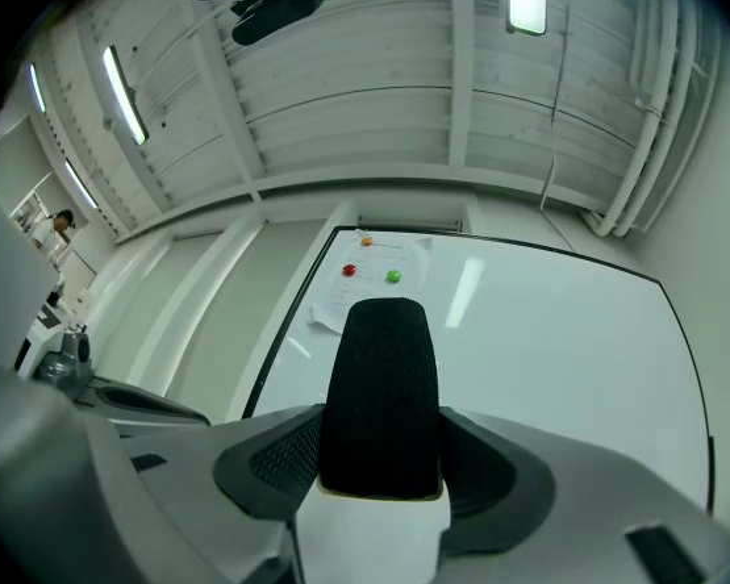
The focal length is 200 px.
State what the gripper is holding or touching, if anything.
a black and white block-like object

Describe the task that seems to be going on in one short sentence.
The gripper seems to be working at a whiteboard, possibly wiping it.

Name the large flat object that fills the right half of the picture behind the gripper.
a whiteboard

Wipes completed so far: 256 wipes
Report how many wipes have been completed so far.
256 wipes

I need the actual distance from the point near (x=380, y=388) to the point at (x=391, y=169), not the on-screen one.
1536 millimeters

